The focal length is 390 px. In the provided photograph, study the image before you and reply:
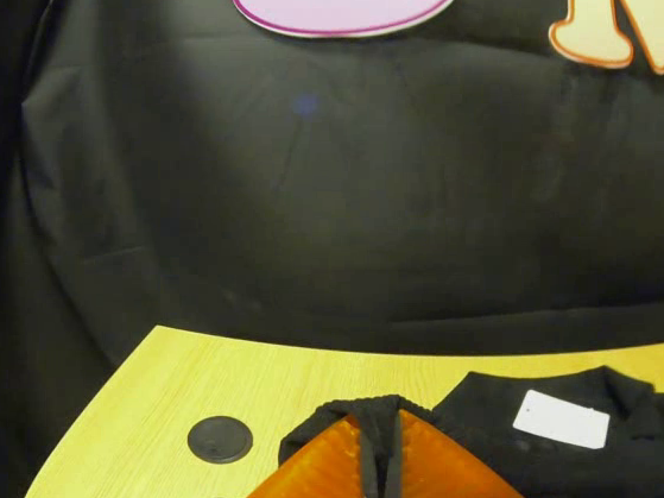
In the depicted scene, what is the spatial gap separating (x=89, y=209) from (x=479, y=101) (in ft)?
1.631

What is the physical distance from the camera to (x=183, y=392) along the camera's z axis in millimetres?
318

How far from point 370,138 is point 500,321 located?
29.7cm

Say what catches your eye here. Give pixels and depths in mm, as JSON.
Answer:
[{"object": "white neck label", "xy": [561, 418], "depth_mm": 245}, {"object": "yellow wooden table", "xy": [151, 441], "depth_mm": 256}, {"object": "black garment", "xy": [638, 465], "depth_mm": 170}]

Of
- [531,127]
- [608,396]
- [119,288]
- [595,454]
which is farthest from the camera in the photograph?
[119,288]

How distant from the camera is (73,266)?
47.1cm

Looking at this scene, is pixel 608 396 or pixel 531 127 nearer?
pixel 608 396

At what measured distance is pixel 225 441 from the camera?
265 millimetres

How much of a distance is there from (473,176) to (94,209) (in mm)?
471

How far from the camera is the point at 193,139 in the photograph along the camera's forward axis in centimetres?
37.0

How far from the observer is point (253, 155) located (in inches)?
14.56

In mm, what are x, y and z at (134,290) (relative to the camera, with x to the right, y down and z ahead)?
(-282, 69, 481)

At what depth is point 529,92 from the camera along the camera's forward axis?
30.7 cm

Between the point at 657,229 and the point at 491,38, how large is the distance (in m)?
0.346

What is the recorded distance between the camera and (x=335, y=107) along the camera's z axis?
33.9 cm

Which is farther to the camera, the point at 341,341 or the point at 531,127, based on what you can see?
the point at 341,341

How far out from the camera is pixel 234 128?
36.0 centimetres

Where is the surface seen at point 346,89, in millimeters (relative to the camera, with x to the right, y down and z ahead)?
(9, -172, 330)
